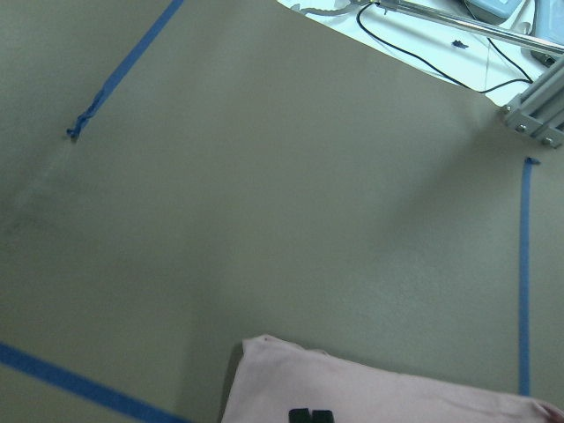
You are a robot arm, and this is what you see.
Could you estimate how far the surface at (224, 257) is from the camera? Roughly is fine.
about 305 millimetres

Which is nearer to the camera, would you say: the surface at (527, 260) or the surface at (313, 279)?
the surface at (313, 279)

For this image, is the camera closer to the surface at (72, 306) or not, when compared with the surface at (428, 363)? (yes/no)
yes

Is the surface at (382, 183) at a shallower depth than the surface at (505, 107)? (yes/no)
yes

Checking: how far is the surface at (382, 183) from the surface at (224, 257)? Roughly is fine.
about 162 millimetres

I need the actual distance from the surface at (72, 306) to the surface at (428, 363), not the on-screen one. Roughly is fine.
about 254 millimetres

